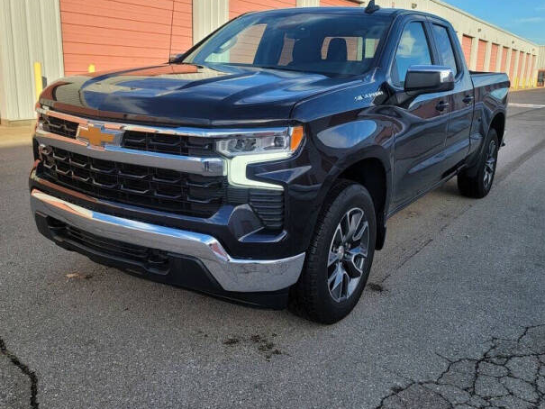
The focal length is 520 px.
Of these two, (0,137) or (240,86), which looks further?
(0,137)

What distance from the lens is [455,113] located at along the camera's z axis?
4538 millimetres

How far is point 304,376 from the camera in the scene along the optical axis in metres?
2.54

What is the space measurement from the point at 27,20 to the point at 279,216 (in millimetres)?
9847

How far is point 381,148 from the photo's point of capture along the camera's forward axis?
10.2 ft

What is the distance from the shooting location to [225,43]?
4.16m

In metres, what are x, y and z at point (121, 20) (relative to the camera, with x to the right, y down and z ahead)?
(-3.51, -4.28, 11.93)

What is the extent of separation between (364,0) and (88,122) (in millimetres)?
21090

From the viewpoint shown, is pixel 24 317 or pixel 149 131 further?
pixel 24 317

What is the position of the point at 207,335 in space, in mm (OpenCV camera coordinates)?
(-353, 714, 2882)

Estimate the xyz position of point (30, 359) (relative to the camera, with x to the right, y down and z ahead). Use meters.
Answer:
(-1.18, 0.76, 2.61)

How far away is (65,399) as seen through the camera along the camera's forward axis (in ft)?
7.63

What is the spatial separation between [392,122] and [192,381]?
76.7 inches

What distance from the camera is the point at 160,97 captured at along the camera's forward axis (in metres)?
2.51

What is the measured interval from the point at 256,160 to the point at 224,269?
0.52 meters

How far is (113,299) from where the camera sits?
3243mm

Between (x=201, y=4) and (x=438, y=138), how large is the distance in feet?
36.4

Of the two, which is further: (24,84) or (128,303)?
(24,84)

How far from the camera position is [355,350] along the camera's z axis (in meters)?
2.77

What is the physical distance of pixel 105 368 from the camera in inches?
101

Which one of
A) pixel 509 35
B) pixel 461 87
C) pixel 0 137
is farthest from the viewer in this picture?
pixel 509 35

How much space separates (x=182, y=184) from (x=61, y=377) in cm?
106

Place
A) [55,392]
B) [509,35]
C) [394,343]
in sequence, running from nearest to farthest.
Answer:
[55,392] < [394,343] < [509,35]
